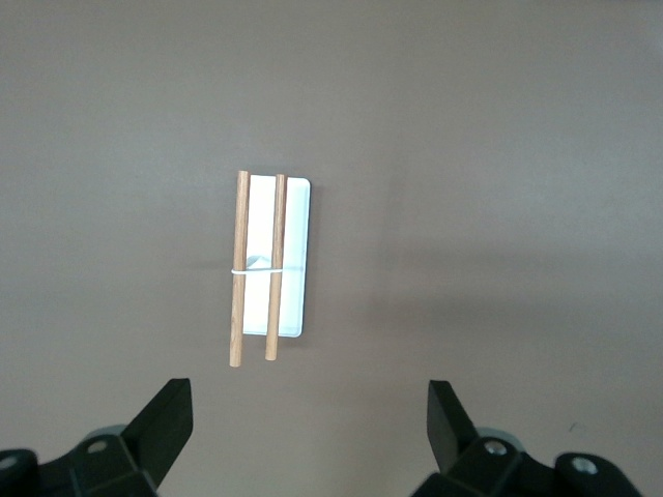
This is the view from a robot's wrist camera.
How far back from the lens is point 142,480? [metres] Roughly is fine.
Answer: 0.09
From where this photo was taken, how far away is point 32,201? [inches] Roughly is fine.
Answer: 24
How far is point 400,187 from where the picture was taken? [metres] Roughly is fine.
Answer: 0.60
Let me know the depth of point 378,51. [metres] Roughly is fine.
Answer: 0.58
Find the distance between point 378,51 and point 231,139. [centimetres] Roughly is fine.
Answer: 25
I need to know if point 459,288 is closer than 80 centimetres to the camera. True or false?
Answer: true
